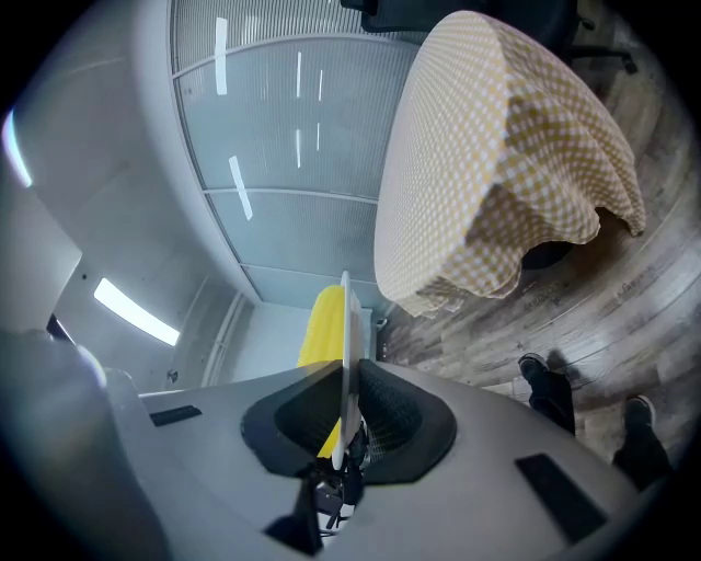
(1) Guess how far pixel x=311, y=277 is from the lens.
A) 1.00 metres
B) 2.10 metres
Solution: B) 2.10 metres
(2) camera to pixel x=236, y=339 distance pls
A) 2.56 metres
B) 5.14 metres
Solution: A) 2.56 metres
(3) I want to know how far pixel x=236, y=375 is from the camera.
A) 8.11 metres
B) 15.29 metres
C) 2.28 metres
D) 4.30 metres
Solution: C) 2.28 metres
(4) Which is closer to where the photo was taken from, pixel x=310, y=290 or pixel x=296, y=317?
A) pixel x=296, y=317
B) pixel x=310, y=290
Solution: B) pixel x=310, y=290
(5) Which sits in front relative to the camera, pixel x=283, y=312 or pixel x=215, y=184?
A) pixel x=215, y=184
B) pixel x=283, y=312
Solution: A) pixel x=215, y=184
